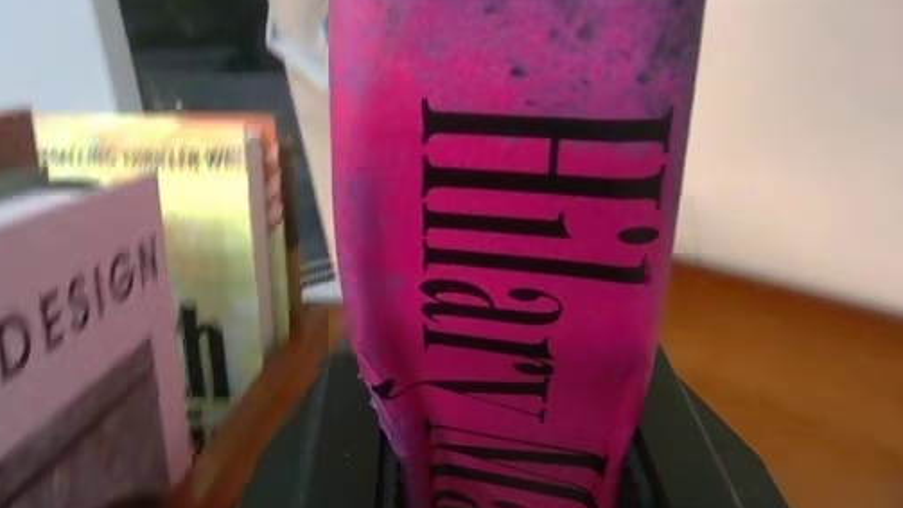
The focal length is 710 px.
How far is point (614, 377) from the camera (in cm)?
6.2
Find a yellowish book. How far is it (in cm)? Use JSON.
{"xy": [248, 259], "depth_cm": 23.7}
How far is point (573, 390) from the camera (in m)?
0.06
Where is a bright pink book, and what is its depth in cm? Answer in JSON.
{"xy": [512, 97], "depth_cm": 5.5}
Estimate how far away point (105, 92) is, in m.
0.71
